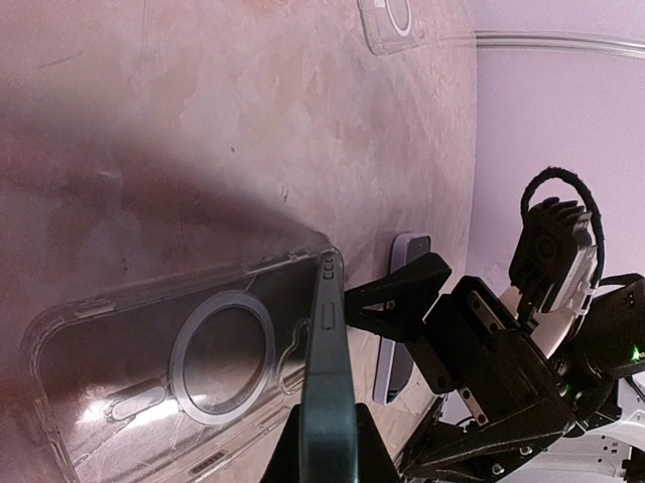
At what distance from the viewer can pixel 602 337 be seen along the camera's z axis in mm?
183

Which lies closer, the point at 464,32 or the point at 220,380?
the point at 220,380

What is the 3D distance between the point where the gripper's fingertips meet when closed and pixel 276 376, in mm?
75

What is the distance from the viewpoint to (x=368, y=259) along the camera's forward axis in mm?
237

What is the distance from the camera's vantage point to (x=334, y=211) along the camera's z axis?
0.190 meters

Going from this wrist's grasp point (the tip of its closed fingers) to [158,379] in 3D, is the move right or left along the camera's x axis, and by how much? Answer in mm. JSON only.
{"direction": "left", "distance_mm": 57}

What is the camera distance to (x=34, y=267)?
6.9cm

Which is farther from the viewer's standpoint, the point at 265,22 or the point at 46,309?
the point at 265,22

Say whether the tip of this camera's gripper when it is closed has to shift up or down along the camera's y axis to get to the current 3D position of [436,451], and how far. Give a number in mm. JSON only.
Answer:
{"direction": "down", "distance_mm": 35}

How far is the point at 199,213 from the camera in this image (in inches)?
4.53

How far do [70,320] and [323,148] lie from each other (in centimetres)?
13.6

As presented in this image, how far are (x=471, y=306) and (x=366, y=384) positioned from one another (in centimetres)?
10.9

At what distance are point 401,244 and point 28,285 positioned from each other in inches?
9.64

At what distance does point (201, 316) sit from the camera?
0.120m

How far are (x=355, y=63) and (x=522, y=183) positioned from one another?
579 millimetres

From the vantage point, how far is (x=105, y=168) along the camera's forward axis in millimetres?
84

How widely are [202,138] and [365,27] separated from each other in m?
0.148

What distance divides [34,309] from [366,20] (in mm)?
228

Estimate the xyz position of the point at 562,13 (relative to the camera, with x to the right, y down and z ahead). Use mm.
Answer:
(458, -438, 472)

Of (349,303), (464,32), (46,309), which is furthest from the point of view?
(464,32)

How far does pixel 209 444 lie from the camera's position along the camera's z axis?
0.127 metres

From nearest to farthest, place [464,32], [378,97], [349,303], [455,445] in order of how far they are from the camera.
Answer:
1. [455,445]
2. [349,303]
3. [378,97]
4. [464,32]

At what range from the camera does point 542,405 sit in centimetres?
13.7

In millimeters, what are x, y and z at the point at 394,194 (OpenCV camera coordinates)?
(54, -36, 265)

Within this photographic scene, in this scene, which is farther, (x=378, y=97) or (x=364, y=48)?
(x=378, y=97)

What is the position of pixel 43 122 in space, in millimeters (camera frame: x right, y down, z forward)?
(-69, -30, 66)

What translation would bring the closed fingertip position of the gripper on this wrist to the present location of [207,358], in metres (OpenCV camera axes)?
(-0.045, -0.007, 0.030)
